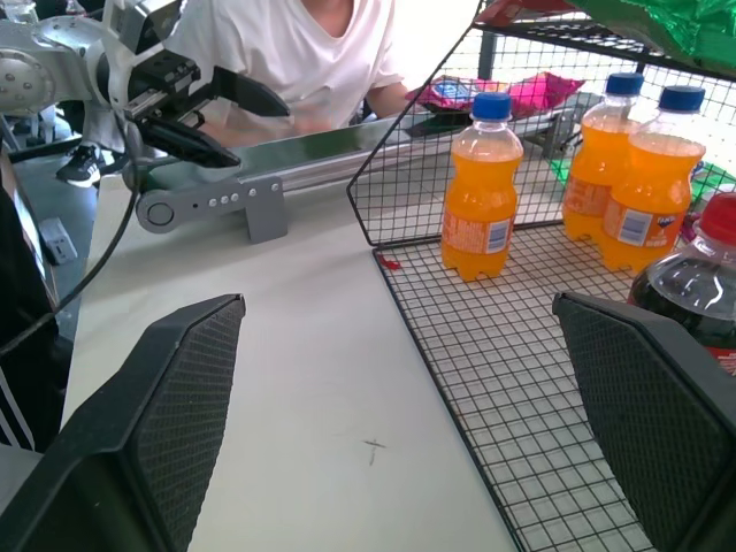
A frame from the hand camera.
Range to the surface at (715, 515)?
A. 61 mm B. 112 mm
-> A.
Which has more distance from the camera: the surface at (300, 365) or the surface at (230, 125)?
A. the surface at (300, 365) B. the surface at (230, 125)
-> B.
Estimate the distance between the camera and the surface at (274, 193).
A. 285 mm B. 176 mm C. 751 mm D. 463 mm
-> D.
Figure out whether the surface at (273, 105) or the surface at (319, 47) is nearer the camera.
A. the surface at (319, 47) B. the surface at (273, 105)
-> B.
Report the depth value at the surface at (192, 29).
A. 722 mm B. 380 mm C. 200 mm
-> A.
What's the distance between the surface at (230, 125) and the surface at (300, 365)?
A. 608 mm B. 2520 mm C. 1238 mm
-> A.
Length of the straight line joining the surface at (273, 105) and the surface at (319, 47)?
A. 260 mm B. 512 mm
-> B.
